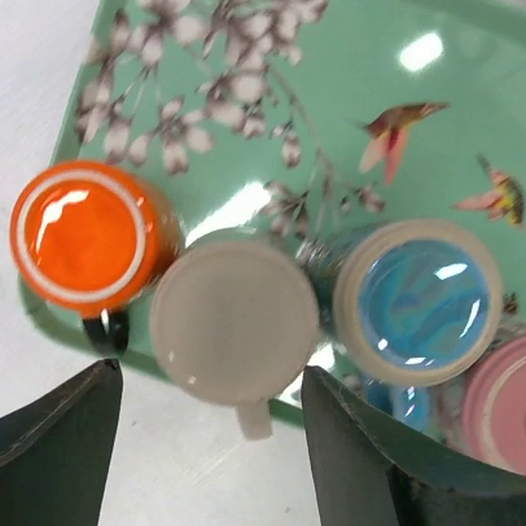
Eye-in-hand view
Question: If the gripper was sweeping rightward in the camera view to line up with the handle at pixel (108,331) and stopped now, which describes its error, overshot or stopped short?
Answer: overshot

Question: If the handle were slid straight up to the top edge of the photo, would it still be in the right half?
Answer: no

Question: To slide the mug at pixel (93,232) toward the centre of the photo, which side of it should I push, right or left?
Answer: left

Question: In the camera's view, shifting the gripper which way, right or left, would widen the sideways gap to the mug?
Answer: right

